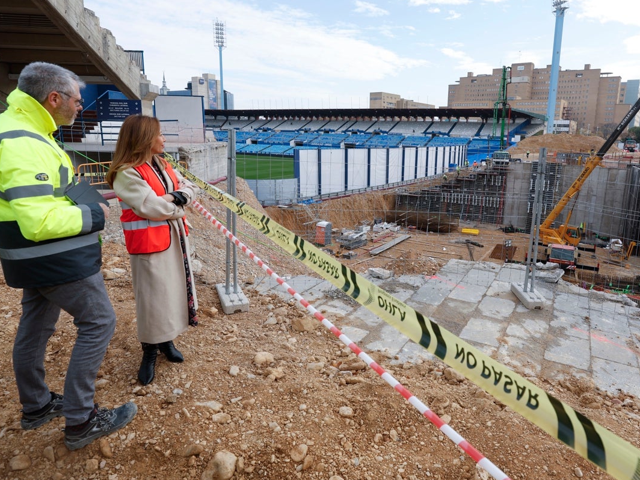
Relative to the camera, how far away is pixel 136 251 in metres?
2.56

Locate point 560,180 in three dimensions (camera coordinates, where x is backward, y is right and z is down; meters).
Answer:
(-20.50, 11.88, -2.96)

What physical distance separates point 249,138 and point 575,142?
31942mm

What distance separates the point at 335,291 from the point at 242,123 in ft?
205

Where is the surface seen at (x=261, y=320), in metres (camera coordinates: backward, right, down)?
(-3.95, -0.54, 0.75)

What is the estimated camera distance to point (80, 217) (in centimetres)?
187

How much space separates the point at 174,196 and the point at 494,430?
2361 mm

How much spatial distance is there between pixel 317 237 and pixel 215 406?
12.7 metres

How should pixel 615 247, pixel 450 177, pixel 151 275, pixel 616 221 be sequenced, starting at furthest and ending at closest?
1. pixel 450 177
2. pixel 616 221
3. pixel 615 247
4. pixel 151 275

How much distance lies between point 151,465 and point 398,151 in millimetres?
25369

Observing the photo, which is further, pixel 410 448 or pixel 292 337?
pixel 292 337

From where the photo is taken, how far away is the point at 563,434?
1260 mm

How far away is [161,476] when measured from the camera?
2.03 m

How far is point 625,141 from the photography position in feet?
169

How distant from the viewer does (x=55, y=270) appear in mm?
1907

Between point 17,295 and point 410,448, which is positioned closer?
point 410,448

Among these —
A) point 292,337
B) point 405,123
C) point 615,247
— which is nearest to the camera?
point 292,337

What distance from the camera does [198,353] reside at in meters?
3.18

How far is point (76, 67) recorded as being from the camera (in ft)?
42.9

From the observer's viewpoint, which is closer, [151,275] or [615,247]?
[151,275]

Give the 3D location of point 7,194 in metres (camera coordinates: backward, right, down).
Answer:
(-1.75, -1.26, -0.18)

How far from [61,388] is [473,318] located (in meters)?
4.11

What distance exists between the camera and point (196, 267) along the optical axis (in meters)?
5.47
